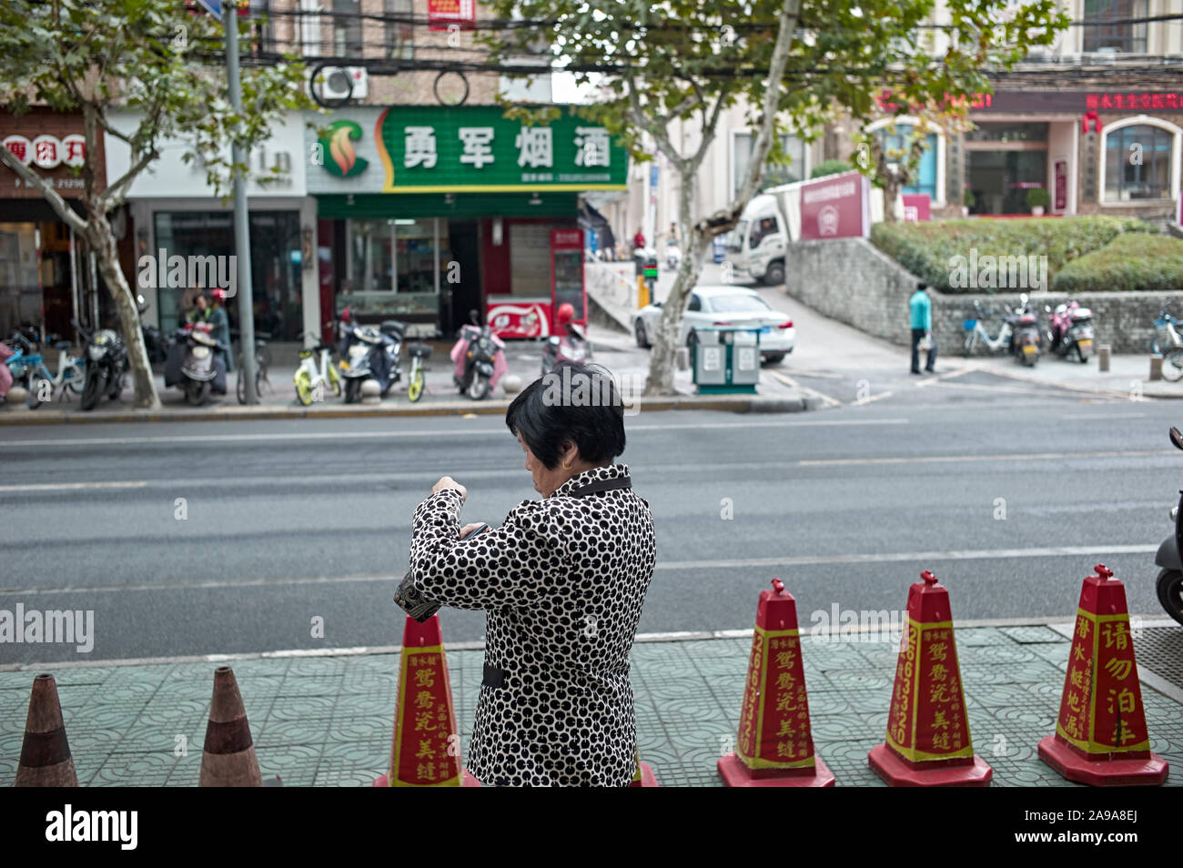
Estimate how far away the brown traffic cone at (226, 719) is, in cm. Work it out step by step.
Edge pixels: (228, 665), (228, 787)
True span ≈ 39.3 cm
Apparent span = 787 - 665 = 122 px
Focal length ≈ 1150 px
Depth = focal length · true span / apparent span = 1150 · 39.3 / 122 = 370.5 cm
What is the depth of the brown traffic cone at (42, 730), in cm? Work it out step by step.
Edge pixels: (46, 674), (45, 787)
True span ≈ 34.8 cm
Apparent span = √((46 - 45)² + (787 - 674)²) = 113 px
Depth = focal length · true span / apparent span = 1150 · 34.8 / 113 = 354.2 cm
